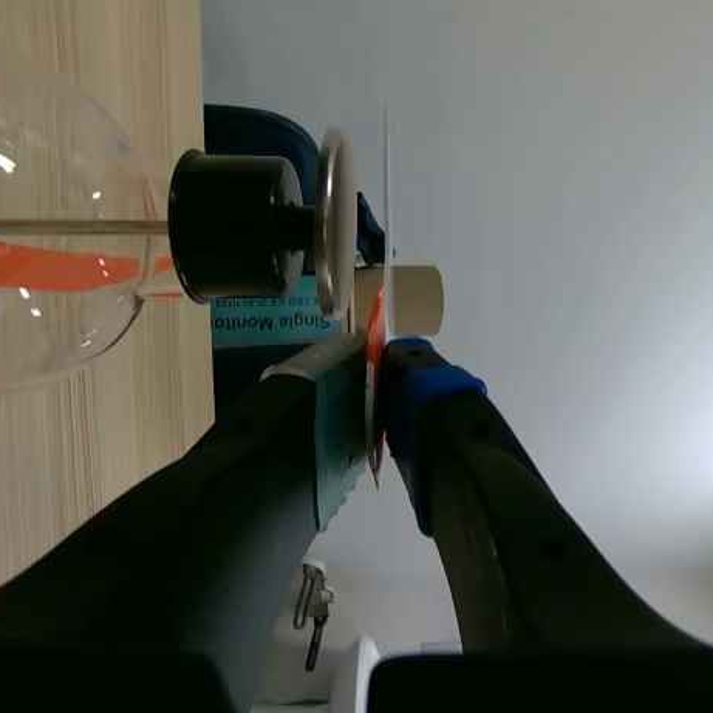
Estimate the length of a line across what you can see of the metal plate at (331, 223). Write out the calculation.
Real span ≈ 4.6 cm
Opposite edges: (335, 129), (335, 319)
Apparent span = 319 − 129 = 190 px
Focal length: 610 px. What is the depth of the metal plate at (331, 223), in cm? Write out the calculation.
Depth = focal length × real span ÷ apparent span = 610 × 4.6 ÷ 190 = 14.8 cm
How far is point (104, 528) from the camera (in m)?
0.065
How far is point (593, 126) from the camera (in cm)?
92.5
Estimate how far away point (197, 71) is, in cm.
48.9
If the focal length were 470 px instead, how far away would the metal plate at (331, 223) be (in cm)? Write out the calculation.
Depth = focal length × real span ÷ apparent span = 470 × 4.6 ÷ 190 = 11.4 cm
